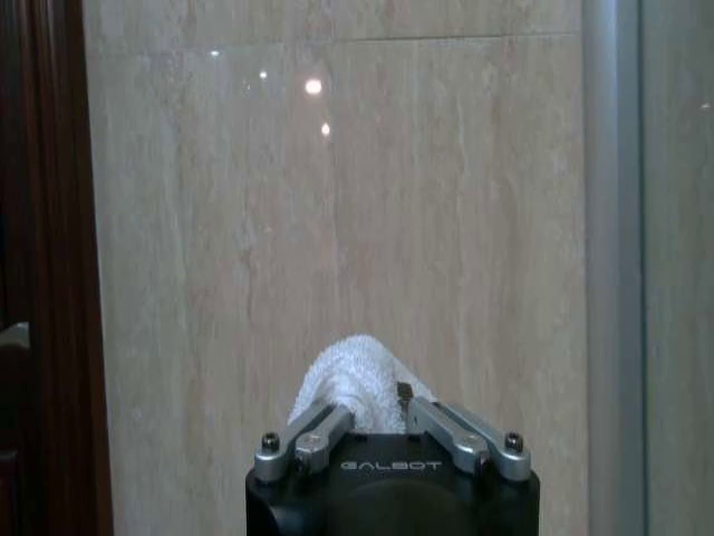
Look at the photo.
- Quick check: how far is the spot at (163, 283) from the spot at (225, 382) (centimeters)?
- 9.9cm
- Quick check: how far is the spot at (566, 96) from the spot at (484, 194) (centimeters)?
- 11.4cm
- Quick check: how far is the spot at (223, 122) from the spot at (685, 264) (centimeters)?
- 46.5cm
